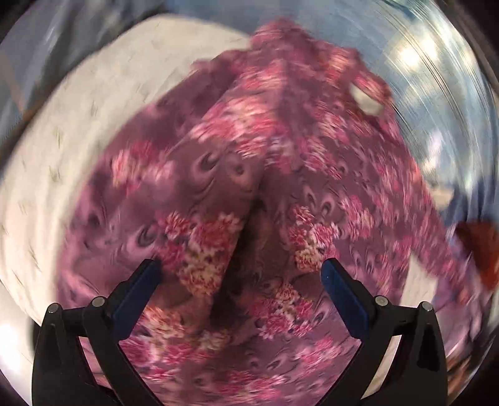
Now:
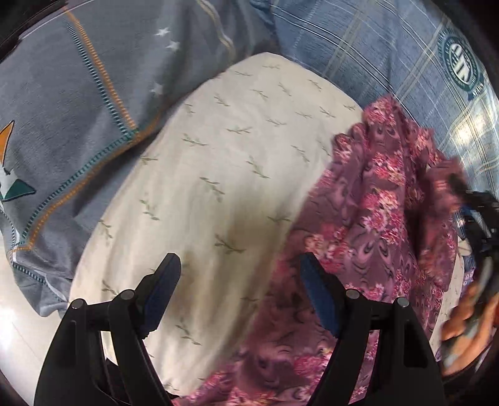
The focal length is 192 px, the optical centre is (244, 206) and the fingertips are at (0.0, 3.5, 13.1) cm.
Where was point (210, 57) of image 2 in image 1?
[92, 39]
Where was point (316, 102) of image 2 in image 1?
[188, 45]
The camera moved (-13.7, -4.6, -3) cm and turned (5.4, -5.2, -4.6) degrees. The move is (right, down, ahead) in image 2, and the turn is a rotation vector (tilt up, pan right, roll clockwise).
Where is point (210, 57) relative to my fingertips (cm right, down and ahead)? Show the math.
Same point in image 1: (92, 39)
Lens distortion: too large to triangulate
Depth by eye ≈ 18.1 cm
Right of the camera ≈ -4.1 cm
Down from the camera ≈ -18.3 cm
From the fingertips = (right, down, depth) - fingertips = (-4.1, -18.3, 18.1) - (0.0, 3.5, 13.1) = (-4.1, -21.8, 5.0) cm
Between the fingers? no
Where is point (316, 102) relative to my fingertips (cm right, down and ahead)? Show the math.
Same point in image 1: (188, 45)
Lens distortion: too large to triangulate
Depth by eye ≈ 21.4 cm
Right of the camera ≈ 9.6 cm
Down from the camera ≈ -13.7 cm
From the fingertips = (right, down, depth) - fingertips = (9.6, -13.7, 21.4) - (0.0, 3.5, 13.1) = (9.6, -17.2, 8.3) cm
Between the fingers? no
